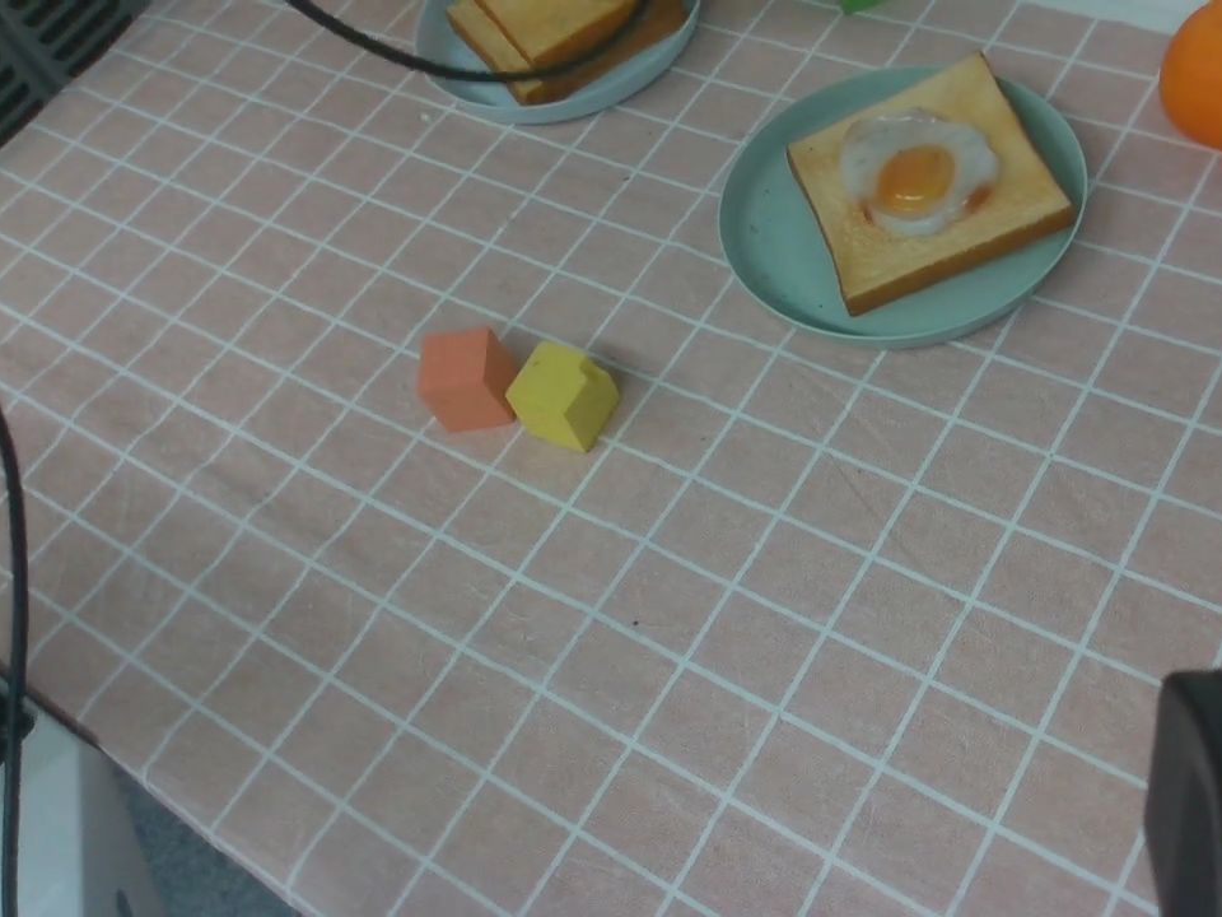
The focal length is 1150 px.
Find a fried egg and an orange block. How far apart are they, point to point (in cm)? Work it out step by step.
Fried egg: pixel (918, 157), depth ≈ 56.8 cm
Orange block: pixel (465, 367), depth ≈ 56.0 cm
Gap across the image ≈ 24.4 cm
Depth gap = 56.8 - 56.0 = 0.8 cm
Straight-line distance = √(gap across the image² + depth gap²) = √(24.4² + 0.8²) = 24.4 cm
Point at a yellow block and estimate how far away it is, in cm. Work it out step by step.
Position in the image: (561, 392)
Edges: (520, 370), (604, 423)
Apparent size = √((604 - 520)² + (423 - 370)²) = 99 px
Real size ≈ 4.7 cm
Distance from the camera = focal length · real size / apparent size = 1150 · 4.7 / 99 = 54.6 cm
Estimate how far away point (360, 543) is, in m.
0.565
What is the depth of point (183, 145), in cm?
76.6
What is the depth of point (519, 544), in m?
0.546
